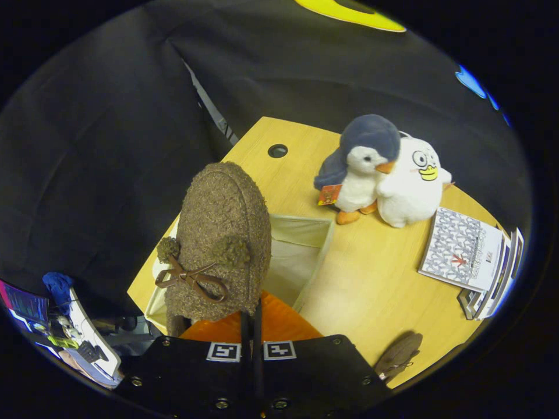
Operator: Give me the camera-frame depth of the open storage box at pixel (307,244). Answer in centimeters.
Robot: That's 36.6 cm.
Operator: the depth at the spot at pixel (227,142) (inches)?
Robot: Roughly 39.7 in from the viewpoint.
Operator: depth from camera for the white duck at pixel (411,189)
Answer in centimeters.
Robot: The camera is 27.4 cm from the white duck at pixel (411,189).
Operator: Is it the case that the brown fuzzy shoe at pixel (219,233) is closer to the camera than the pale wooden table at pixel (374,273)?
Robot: Yes.
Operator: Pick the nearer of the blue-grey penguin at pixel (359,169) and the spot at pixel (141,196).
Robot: The blue-grey penguin at pixel (359,169).
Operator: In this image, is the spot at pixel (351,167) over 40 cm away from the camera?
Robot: No.
